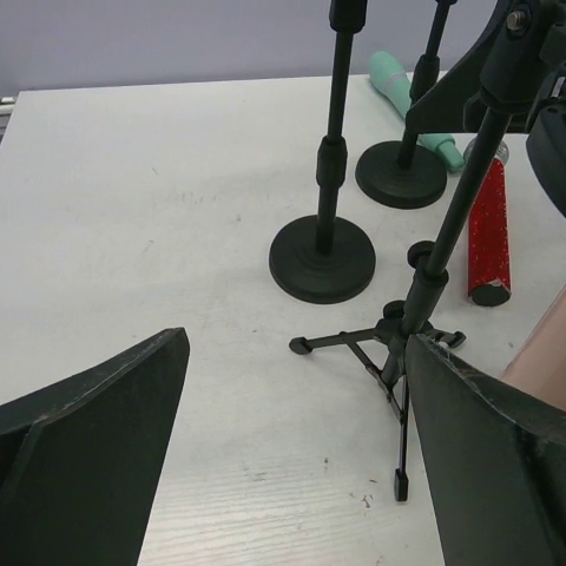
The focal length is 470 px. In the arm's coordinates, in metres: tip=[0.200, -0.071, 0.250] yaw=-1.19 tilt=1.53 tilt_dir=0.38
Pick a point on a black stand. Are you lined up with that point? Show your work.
Black stand: pixel (318, 268)
Going straight down, the gripper lands at: (292, 506)
Offset right in the image ~ 0.018 m
Offset up in the image ~ 0.215 m
Image right, in the arm's axes = (cos(yaw), sin(yaw)) = (cos(-1.19), sin(-1.19)) = (0.372, -0.928)
Image up, in the arm's axes = (-sin(yaw), cos(yaw)) = (0.928, 0.372)
Move = offset right * image right + offset up * image up = 0.018 * (0.372, -0.928) + 0.215 * (0.928, 0.372) = (0.206, 0.063) m
Goal = tip + move = (0.200, -0.071) + (0.206, 0.063) = (0.406, -0.008) m
Distance to move = sqrt(0.206**2 + 0.063**2) = 0.215 m
Lined up (within 0.02 m)? 0.215 >= 0.02, so no
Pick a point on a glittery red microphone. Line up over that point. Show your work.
Glittery red microphone: pixel (489, 282)
Going straight down, the gripper lands at: (292, 506)
Offset right in the image ~ 0.176 m
Offset up in the image ~ 0.189 m
Image right, in the arm's axes = (cos(yaw), sin(yaw)) = (cos(-1.19), sin(-1.19)) = (0.372, -0.928)
Image up, in the arm's axes = (-sin(yaw), cos(yaw)) = (0.928, 0.372)
Move = offset right * image right + offset up * image up = 0.176 * (0.372, -0.928) + 0.189 * (0.928, 0.372) = (0.241, -0.093) m
Goal = tip + move = (0.200, -0.071) + (0.241, -0.093) = (0.441, -0.164) m
Distance to move = sqrt(0.241**2 + (-0.093)**2) = 0.258 m
Lined up to begin with (within 0.02 m)? 0.258 >= 0.02, so no
